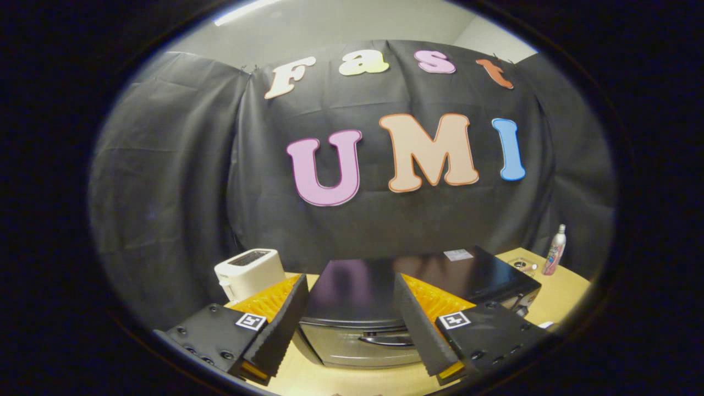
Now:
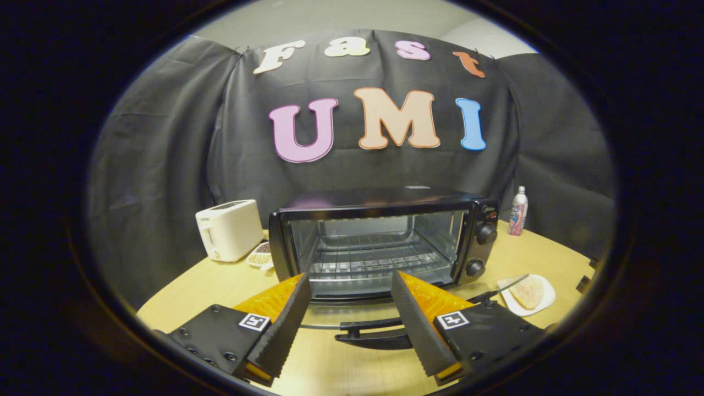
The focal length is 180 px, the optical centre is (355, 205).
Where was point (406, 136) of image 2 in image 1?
[442, 173]
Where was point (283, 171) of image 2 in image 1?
[307, 214]
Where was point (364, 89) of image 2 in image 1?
[391, 117]
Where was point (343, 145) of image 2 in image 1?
[371, 187]
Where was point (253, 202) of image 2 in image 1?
[275, 254]
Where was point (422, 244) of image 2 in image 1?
hidden
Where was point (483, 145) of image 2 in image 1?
[522, 173]
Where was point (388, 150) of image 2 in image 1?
[421, 191]
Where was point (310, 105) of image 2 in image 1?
[330, 139]
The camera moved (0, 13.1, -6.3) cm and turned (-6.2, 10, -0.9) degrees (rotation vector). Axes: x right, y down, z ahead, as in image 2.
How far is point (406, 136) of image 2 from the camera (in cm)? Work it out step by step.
Match in image 1: (442, 173)
Lens distortion: too large to triangulate
Depth ≈ 68.2 cm
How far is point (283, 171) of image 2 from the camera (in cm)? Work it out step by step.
Match in image 1: (307, 214)
Lens distortion: too large to triangulate
Depth ≈ 70.2 cm
